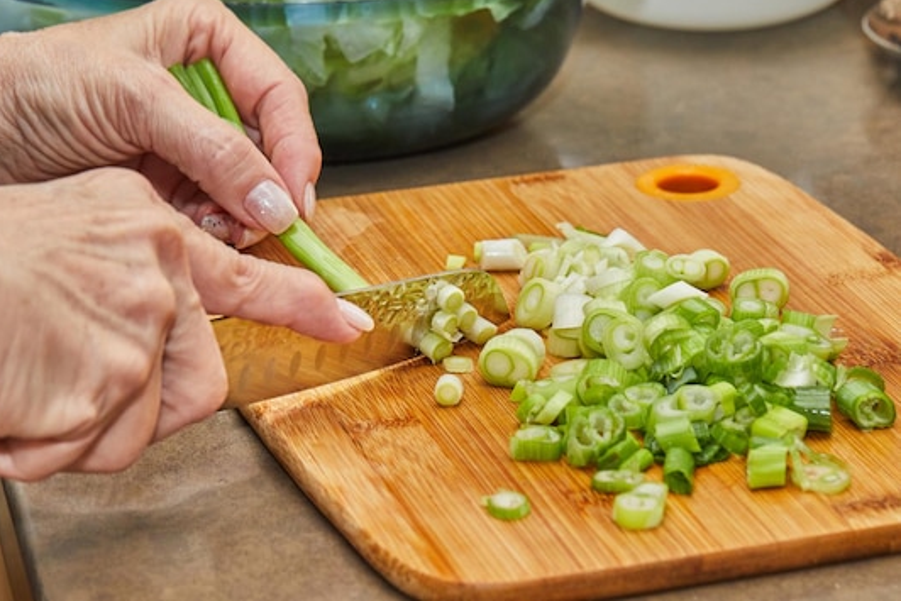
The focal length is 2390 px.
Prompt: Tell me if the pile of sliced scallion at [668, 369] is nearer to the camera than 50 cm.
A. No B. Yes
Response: A

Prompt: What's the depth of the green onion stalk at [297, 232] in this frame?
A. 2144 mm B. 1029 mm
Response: B

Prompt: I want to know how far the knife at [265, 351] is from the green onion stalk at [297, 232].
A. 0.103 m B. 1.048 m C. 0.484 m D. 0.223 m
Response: A

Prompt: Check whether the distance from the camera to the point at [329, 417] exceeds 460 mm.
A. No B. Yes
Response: B

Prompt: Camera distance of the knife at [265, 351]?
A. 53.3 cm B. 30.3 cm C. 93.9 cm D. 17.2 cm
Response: C

